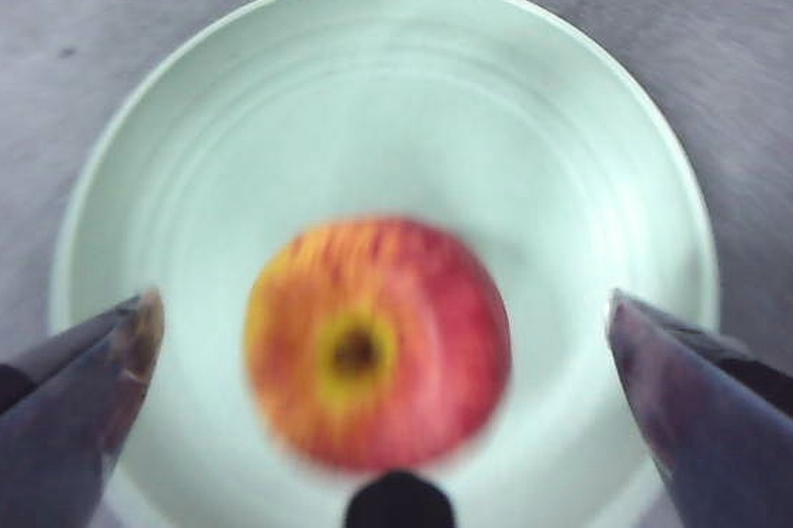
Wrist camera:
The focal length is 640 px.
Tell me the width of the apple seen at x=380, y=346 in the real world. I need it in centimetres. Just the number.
6.4
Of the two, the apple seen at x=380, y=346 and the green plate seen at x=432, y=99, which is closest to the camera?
apple
